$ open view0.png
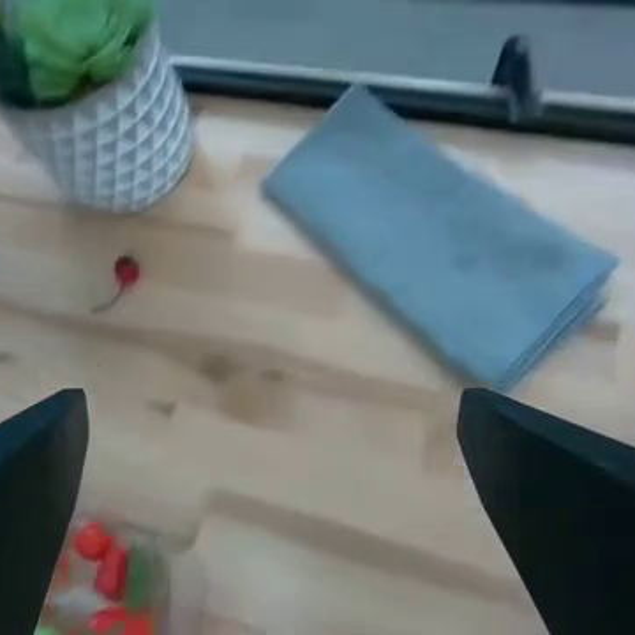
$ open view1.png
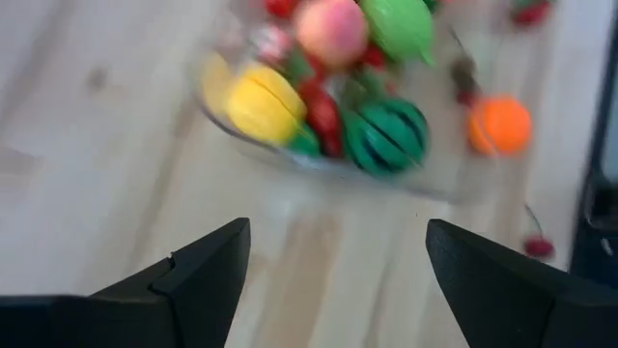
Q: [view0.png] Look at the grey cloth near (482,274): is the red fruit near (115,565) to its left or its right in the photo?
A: left
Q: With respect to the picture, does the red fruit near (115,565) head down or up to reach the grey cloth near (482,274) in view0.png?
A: up
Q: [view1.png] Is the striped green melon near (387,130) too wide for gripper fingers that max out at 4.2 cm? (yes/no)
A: yes
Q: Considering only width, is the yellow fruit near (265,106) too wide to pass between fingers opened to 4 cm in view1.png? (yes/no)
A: yes
